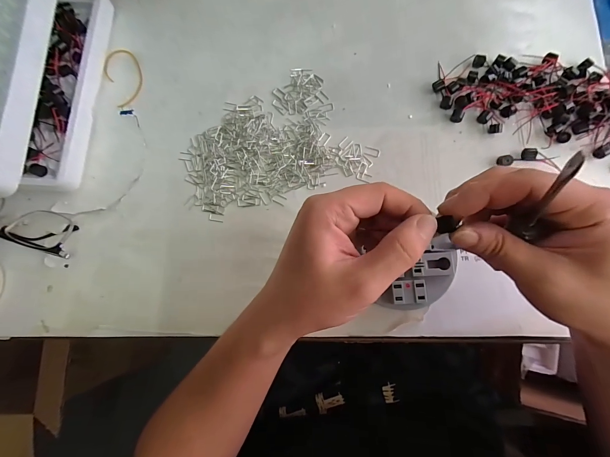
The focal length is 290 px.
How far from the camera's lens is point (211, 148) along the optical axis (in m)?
0.321

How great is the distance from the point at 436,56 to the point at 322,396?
41.6 centimetres

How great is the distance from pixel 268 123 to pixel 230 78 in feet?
0.255

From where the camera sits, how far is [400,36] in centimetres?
33.6

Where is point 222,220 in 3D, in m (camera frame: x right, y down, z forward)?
(-0.087, -0.009, 0.308)

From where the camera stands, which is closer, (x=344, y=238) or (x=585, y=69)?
(x=344, y=238)

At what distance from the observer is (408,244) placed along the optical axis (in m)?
0.168

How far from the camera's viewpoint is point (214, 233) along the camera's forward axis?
30.8 centimetres

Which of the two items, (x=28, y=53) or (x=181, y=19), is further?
(x=181, y=19)

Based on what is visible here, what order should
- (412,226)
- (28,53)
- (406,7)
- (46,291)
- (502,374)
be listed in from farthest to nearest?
(502,374) → (406,7) → (46,291) → (28,53) → (412,226)

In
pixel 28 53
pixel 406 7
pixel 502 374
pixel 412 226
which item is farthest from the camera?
pixel 502 374

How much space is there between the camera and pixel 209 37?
355 mm

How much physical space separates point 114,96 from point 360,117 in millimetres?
280

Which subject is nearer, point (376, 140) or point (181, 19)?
point (376, 140)

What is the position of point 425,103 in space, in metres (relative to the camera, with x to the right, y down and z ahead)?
(0.132, -0.138, 0.323)

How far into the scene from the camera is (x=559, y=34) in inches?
12.79

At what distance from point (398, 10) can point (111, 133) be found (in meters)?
0.358

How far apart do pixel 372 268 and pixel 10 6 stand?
407 mm

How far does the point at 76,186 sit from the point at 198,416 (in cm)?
25.9

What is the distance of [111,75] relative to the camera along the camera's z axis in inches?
13.51

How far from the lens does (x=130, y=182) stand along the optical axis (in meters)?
0.319

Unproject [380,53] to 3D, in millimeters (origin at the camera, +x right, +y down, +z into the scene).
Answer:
(86, -200, 335)

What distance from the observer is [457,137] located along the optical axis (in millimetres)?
315
